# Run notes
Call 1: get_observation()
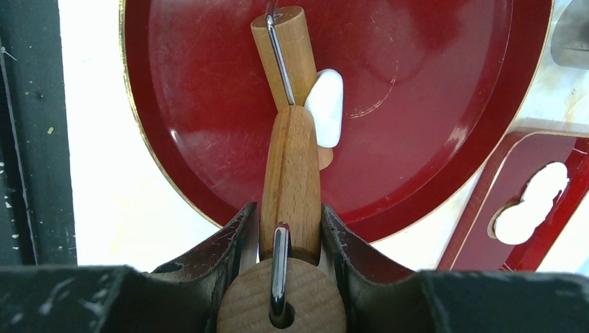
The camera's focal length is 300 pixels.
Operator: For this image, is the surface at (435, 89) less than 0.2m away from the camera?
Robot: No.
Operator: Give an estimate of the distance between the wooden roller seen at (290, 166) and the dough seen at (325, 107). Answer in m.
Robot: The wooden roller seen at (290, 166) and the dough seen at (325, 107) sit about 0.059m from each other.
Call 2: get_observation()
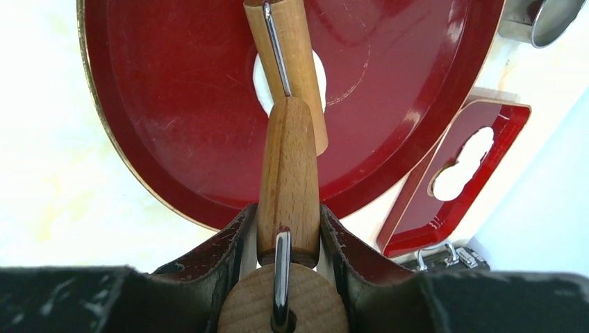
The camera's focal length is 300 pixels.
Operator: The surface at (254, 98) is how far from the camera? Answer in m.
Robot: The depth of the surface at (254, 98) is 0.209m.
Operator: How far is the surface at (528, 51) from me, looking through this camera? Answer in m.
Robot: From the lens, the surface at (528, 51) is about 0.338m away.
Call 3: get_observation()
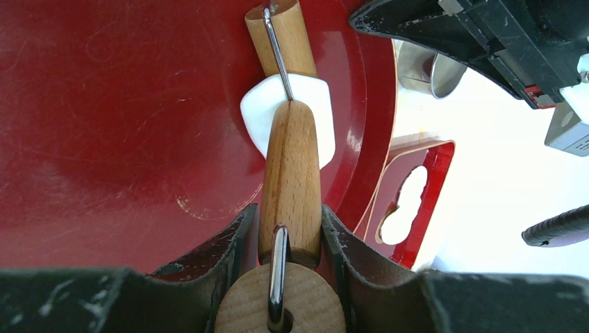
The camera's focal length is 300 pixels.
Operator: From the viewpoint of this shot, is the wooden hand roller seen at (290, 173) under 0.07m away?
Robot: No.
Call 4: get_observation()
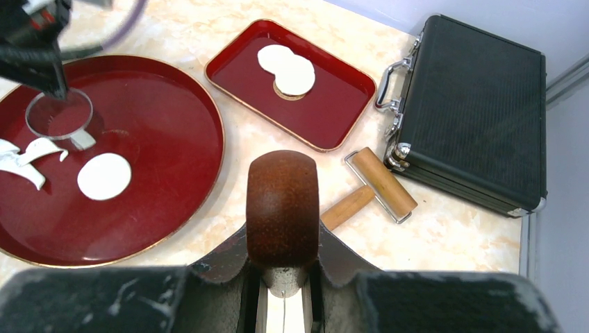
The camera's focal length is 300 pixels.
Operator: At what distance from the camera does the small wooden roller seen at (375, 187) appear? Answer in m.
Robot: The estimated depth of the small wooden roller seen at (375, 187) from the camera is 0.411m.
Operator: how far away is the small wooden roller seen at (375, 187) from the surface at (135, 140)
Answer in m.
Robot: The straight-line distance between the surface at (135, 140) and the small wooden roller seen at (375, 187) is 0.334m.
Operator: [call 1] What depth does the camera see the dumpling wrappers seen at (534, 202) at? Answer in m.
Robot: The distance between the lens and the dumpling wrappers seen at (534, 202) is 0.359m.
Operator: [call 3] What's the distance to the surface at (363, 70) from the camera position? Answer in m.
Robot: Along the camera's viewing axis, the surface at (363, 70) is 0.242m out.
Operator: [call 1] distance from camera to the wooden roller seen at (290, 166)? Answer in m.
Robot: The wooden roller seen at (290, 166) sits 0.135m from the camera.
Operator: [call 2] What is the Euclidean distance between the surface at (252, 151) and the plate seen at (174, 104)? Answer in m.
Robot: The straight-line distance between the surface at (252, 151) and the plate seen at (174, 104) is 0.070m.
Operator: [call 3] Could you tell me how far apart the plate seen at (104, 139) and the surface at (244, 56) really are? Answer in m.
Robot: A straight line from the plate seen at (104, 139) to the surface at (244, 56) would be 0.087m long.
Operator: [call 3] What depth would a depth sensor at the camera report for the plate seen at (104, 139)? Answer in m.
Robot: The camera is separated from the plate seen at (104, 139) by 0.147m.
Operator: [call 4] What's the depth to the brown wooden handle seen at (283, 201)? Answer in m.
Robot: As far as I can tell, the brown wooden handle seen at (283, 201) is 0.069m from the camera.
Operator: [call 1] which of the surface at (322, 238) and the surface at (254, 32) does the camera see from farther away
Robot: When the surface at (322, 238) and the surface at (254, 32) are compared by camera distance, the farther is the surface at (254, 32).
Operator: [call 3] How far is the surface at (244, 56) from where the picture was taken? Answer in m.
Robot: The z-distance from the camera to the surface at (244, 56) is 0.176m.
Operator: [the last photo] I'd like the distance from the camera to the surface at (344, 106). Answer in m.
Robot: The surface at (344, 106) lies at roughly 0.478m from the camera.
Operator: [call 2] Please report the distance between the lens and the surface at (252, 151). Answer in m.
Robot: Measured from the camera, the surface at (252, 151) is 0.234m away.
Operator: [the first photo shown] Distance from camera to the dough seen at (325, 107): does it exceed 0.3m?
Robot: No.
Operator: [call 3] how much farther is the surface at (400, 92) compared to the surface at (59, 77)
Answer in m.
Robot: The additional distance from the camera to the surface at (400, 92), beyond the surface at (59, 77), is 0.171m.
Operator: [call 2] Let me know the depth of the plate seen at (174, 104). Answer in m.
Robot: From the lens, the plate seen at (174, 104) is about 0.185m away.
